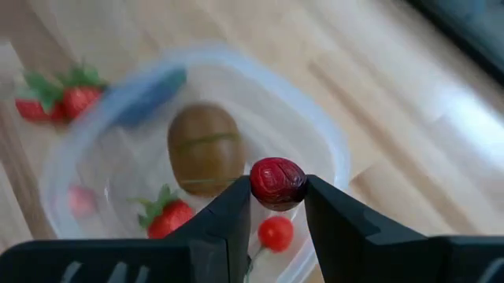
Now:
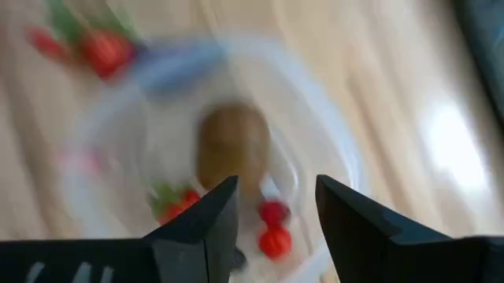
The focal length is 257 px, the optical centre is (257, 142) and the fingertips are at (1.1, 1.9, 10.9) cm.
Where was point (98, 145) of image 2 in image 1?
[82, 179]
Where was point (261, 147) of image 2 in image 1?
[230, 137]
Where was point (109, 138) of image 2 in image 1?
[92, 171]
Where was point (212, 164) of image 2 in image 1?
[188, 165]
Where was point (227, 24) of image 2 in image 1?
[174, 43]
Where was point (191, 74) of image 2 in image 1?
[156, 98]
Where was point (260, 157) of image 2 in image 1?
[231, 147]
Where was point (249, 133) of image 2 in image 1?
[215, 128]
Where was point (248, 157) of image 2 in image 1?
[218, 150]
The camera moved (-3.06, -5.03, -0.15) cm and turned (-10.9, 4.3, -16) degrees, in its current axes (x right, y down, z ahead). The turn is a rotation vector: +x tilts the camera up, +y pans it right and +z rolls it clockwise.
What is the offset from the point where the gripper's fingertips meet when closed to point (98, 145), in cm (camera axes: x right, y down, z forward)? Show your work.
Same point in image 1: (82, 179)
Lens distortion: small
With the camera's turn undone = (82, 179) rotated by (10.9, -4.3, 16) degrees = (54, 75)
Shift in y = 75 - 145 = -70 px
Pixels from centre = 75 - 142 = -67 px
Depth = (focal length * move down - pixels from centre * move ahead) / shift = (257 * (-5.03) - (-67) * (-0.15)) / (-70) = (-1292.71 - 10.05) / (-70) = -1302.76 / (-70) = 18.6 cm
Right of the camera ~ -11.7 cm
Down from the camera ~ 0.2 cm
From the fingertips = (right, down, depth) - fingertips = (-11.7, 0.2, 18.6) - (1.1, 1.9, 10.9) = (-12.8, -1.7, 7.7) cm
Between the fingers? no
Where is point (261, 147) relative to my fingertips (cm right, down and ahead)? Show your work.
Same point in image 1: (230, 137)
Lens distortion: small
With the camera's turn undone = (230, 137) rotated by (10.9, -4.3, 16) degrees = (219, 77)
Shift in y = 77 - 147 = -70 px
Pixels from centre = 77 - 142 = -65 px
Depth = (focal length * move down - pixels from centre * move ahead) / shift = (257 * (-5.03) - (-65) * (-0.15)) / (-70) = (-1292.71 - 9.75) / (-70) = -1302.46 / (-70) = 18.6 cm
Right of the camera = (x - centre x) * depth / focal length = (261 - 257) * 18.6 / 257 = 0.3 cm
Down from the camera = (y - centre y) * depth / focal length = (147 - 142) * 18.6 / 257 = 0.4 cm
From the fingertips = (right, down, depth) - fingertips = (0.3, 0.4, 18.6) - (1.1, 1.9, 10.9) = (-0.8, -1.5, 7.7) cm
Between the fingers? no
